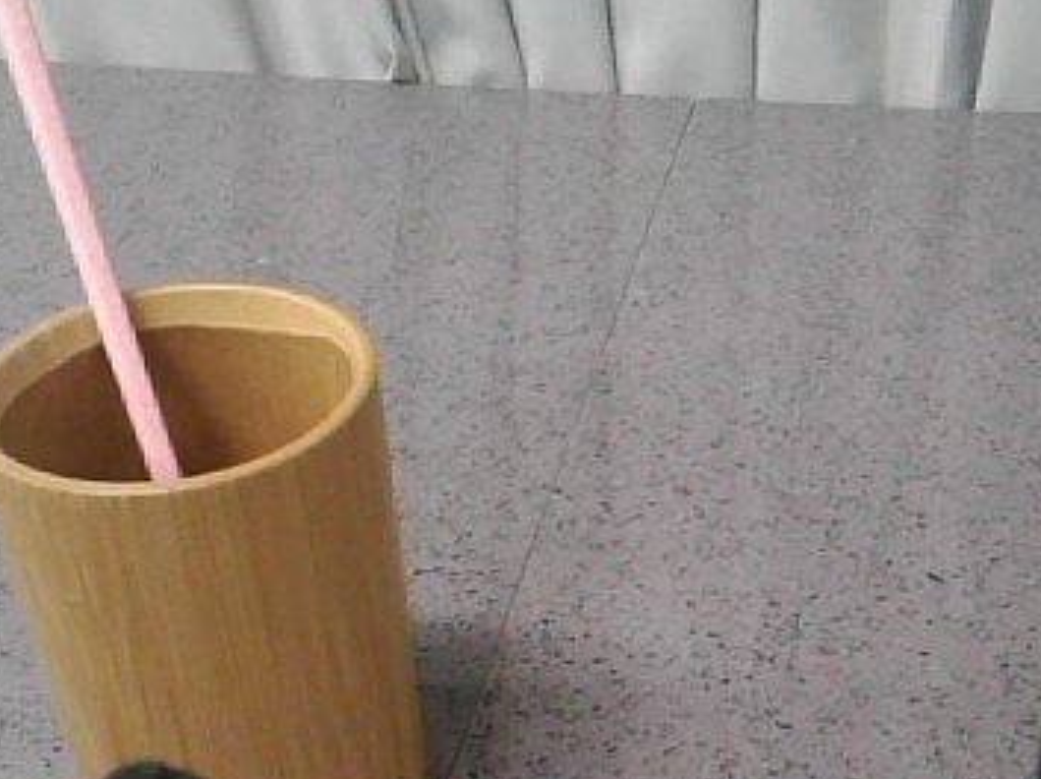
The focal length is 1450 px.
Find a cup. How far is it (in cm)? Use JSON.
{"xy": [222, 609], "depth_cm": 28.4}
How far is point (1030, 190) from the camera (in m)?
0.65
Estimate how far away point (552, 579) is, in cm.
44.2
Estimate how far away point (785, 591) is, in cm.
43.4
